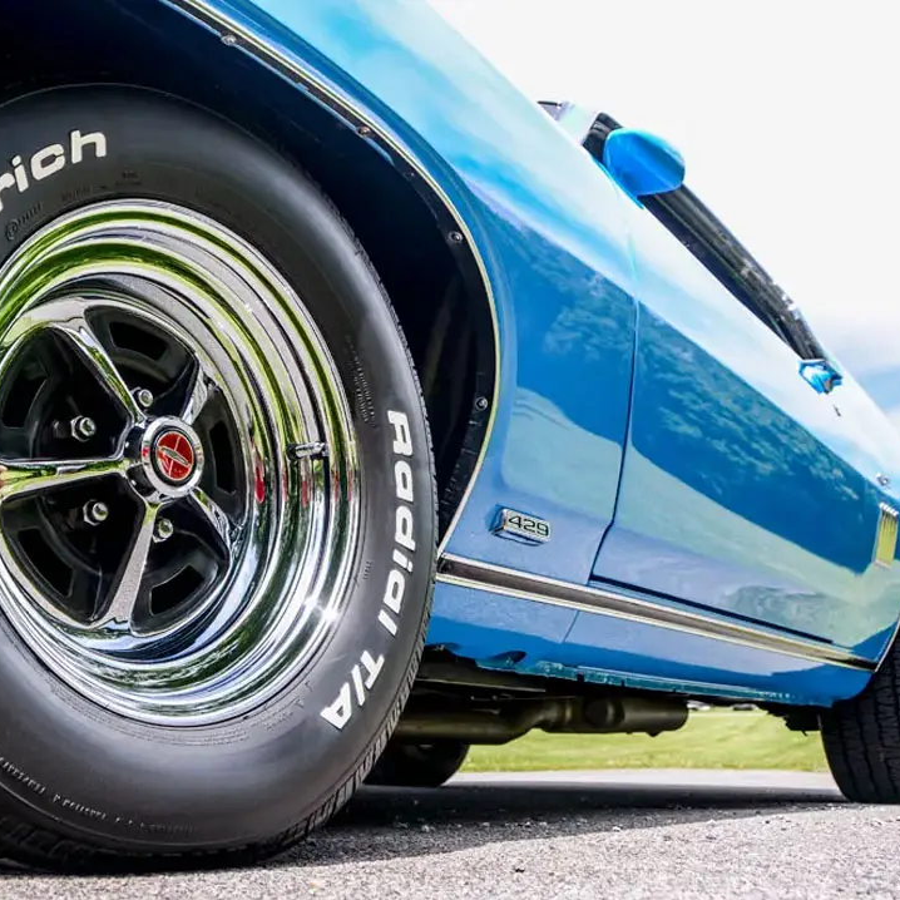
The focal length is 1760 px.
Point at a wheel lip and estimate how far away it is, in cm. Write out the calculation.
Location: (270, 464)
Edge pixels: (136, 199), (246, 710)
Size in the image = √((246 - 136)² + (710 - 199)²) = 523 px
True size ≈ 42.2 cm
Depth = focal length · true size / size in the image = 1760 · 42.2 / 523 = 142.0 cm
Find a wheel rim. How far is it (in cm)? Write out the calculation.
Location: (156, 461)
Edge pixels: (98, 206), (214, 717)
Size in the image = √((214 - 98)² + (717 - 206)²) = 524 px
True size ≈ 43.2 cm
Depth = focal length · true size / size in the image = 1760 · 43.2 / 524 = 145.1 cm
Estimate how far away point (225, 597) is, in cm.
148.1
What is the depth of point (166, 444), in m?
1.440
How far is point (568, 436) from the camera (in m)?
1.727
